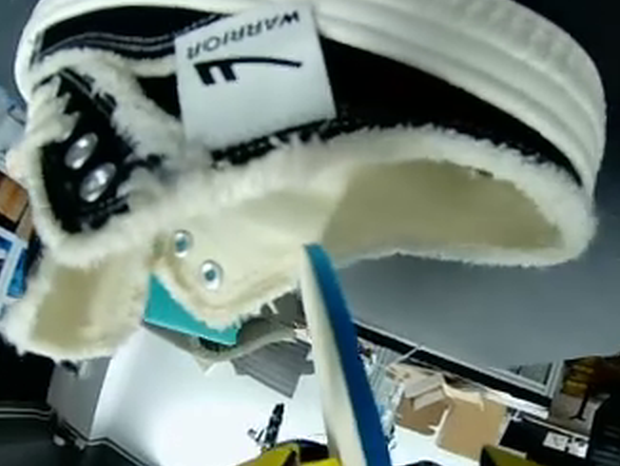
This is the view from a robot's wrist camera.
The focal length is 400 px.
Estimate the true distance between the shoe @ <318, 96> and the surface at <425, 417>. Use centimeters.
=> It comes to 179.9cm.
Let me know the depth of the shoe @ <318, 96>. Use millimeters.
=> Maybe 85mm.
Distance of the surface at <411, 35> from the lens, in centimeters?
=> Estimated at 8.3cm.
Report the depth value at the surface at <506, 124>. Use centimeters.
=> 7.9cm, roughly.
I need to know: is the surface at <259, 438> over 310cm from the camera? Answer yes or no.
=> no
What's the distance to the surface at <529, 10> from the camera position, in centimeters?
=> Approximately 8.2cm.
